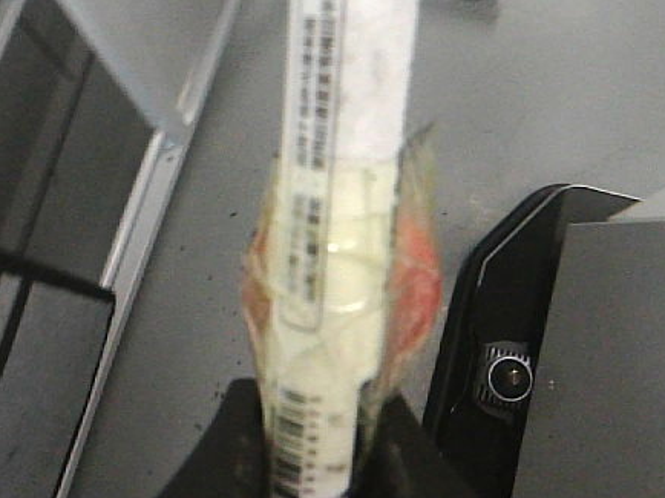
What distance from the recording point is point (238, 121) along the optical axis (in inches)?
41.96

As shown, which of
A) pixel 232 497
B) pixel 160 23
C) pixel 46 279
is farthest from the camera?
pixel 160 23

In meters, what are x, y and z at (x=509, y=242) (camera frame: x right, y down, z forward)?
(0.211, -0.008, 0.908)

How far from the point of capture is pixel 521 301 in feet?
2.863

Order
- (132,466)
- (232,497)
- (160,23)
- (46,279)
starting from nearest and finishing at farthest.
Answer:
(232,497) → (46,279) → (160,23) → (132,466)

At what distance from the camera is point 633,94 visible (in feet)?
3.488

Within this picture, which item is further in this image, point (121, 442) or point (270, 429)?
point (121, 442)

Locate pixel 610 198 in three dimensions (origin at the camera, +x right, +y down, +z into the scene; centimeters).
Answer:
(33.5, -6.1, 92.1)

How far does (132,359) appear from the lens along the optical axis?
3.313 ft

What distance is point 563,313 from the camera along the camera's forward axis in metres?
0.795

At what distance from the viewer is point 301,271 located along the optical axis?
0.297 feet

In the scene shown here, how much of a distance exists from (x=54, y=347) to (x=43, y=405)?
4.2cm

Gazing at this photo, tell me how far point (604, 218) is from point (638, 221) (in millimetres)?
221

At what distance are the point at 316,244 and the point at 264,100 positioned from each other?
1010mm

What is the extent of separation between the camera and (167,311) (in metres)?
1.022

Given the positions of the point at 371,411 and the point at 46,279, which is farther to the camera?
the point at 46,279

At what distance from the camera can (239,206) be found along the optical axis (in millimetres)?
1047

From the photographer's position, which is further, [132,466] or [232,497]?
[132,466]

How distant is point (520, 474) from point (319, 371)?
0.778 m

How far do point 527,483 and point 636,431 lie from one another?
0.200 m

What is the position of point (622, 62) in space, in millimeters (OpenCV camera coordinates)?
(408, -264, 1072)

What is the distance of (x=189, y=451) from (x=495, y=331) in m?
0.427

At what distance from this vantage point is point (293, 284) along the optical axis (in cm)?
9.1
